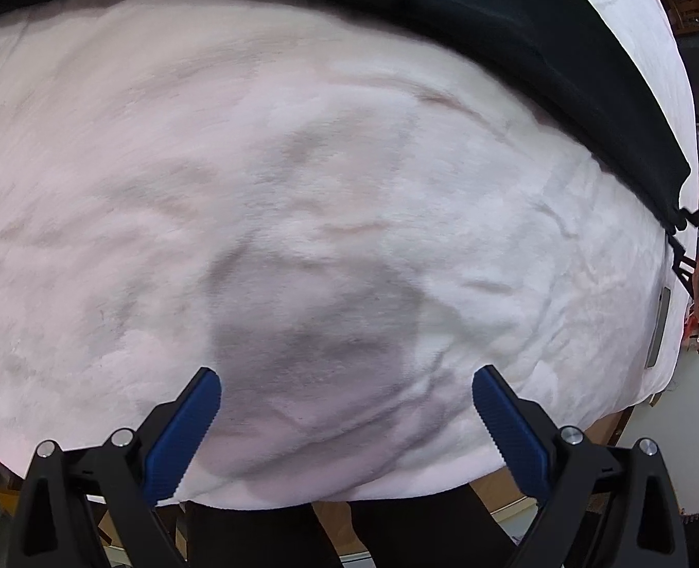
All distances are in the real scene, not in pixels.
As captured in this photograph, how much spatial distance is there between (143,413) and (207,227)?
0.086 metres

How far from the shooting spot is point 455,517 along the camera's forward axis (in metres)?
0.252

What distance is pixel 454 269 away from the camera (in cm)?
14.0

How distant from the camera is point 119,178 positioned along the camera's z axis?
0.090m

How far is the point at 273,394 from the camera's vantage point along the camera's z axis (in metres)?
0.124

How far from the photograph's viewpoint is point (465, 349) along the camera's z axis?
0.155 metres

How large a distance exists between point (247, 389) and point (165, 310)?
0.150 feet

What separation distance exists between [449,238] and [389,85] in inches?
2.83

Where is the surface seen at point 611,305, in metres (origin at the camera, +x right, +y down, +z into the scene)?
(0.245, 0.020, 0.222)

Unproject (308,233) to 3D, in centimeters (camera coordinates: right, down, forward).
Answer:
(-1.5, -1.9, 11.5)

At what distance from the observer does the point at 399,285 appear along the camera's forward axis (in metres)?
0.131

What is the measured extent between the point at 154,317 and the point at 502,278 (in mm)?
165

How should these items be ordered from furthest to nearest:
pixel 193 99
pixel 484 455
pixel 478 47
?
pixel 484 455
pixel 478 47
pixel 193 99

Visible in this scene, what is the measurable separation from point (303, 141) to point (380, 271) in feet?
0.193

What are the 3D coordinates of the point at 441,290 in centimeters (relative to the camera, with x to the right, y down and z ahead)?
(4.2, 0.3, 14.0)

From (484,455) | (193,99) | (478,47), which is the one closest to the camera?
(193,99)

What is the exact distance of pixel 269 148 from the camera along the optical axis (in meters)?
0.105

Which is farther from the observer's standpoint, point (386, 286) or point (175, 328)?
point (386, 286)

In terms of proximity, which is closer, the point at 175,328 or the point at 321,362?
the point at 175,328

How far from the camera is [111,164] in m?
0.087

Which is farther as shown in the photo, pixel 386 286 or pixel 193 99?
pixel 386 286

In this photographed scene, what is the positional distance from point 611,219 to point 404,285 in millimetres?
228

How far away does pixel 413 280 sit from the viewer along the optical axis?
0.436 feet
